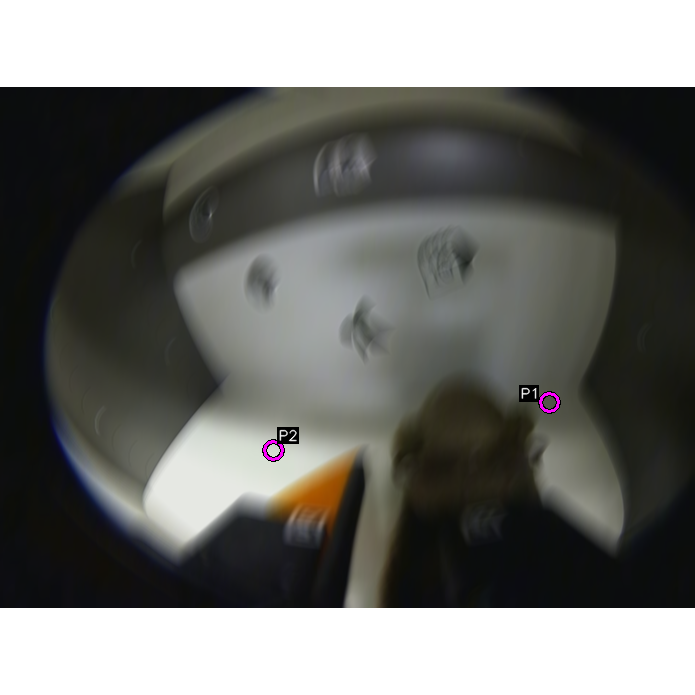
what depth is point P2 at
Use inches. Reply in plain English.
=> 8.3 inches, roughly.
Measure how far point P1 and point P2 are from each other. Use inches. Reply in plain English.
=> The distance is about 11.9 inches.
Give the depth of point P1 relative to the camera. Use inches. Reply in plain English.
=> 6.6 inches from the camera.
